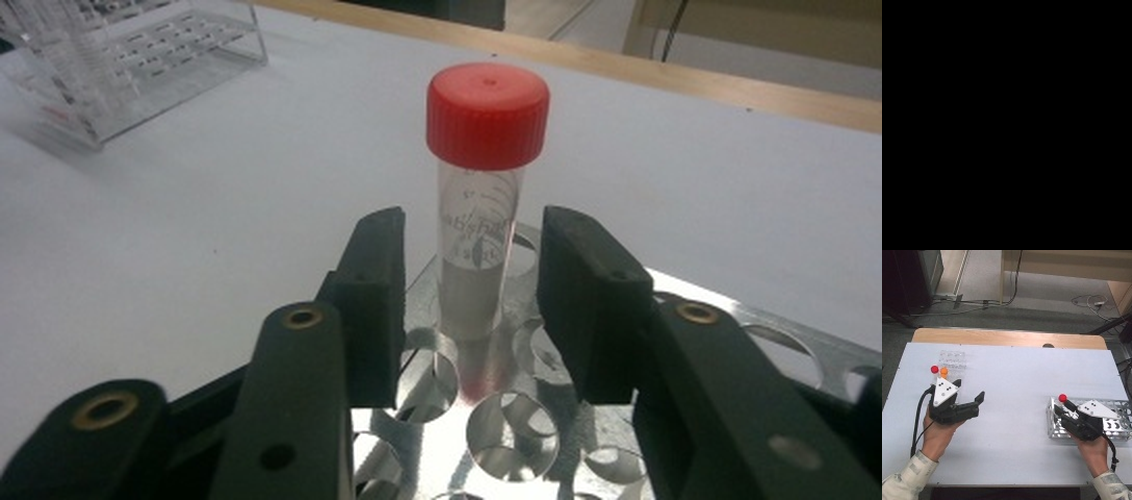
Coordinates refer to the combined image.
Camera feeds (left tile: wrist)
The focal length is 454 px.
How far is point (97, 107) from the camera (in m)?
0.29
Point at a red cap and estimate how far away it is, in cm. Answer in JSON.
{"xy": [489, 115], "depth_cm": 7.1}
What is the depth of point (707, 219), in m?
0.25
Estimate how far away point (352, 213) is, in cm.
25.4
